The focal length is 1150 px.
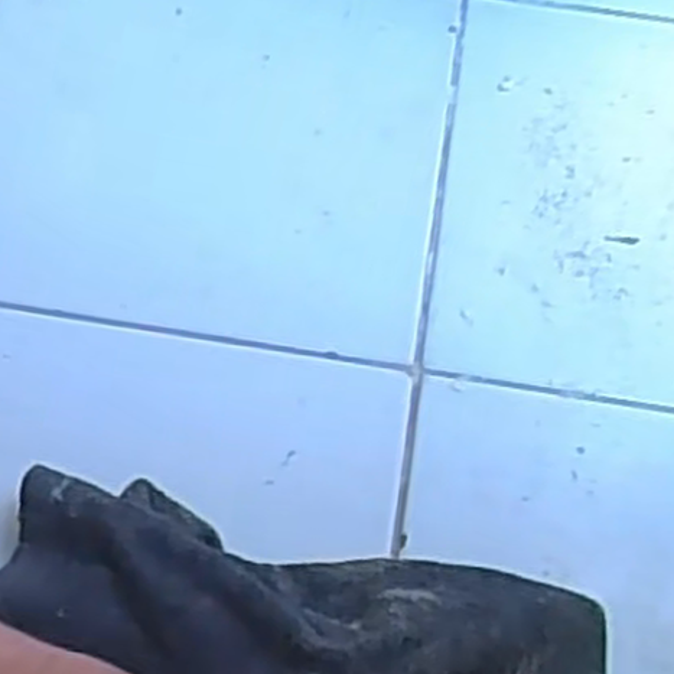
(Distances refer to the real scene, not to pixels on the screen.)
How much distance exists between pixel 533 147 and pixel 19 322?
0.313 metres

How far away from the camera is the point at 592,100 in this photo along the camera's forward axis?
27.99 inches

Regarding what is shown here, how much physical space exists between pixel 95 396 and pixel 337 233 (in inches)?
6.45

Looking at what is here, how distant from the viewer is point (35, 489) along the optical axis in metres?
0.507

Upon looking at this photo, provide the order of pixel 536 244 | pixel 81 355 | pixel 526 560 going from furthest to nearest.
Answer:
pixel 536 244 → pixel 81 355 → pixel 526 560

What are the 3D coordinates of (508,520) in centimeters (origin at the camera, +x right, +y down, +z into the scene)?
(8.2, 8.8, 54.8)

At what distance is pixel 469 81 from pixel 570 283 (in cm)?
15.6

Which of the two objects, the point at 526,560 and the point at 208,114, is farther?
the point at 208,114

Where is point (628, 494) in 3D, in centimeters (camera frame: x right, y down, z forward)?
(14.1, 7.7, 56.0)

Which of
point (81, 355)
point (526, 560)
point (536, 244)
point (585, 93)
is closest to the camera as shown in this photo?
point (526, 560)

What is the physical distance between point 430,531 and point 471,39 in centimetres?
34.2

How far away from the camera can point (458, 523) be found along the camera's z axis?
542mm

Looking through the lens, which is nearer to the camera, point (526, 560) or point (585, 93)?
point (526, 560)

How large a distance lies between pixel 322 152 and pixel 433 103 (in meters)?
0.077

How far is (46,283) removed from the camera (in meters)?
0.611

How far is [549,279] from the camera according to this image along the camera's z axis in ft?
2.086

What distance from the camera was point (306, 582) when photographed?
0.518m

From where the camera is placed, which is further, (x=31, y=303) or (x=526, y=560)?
(x=31, y=303)

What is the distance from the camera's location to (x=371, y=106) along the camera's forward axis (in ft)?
2.264

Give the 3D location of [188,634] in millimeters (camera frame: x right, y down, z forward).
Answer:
(-62, 124, 471)

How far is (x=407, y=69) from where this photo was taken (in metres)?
0.710

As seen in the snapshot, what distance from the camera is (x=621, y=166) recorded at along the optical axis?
679mm

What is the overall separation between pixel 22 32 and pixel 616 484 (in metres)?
0.462
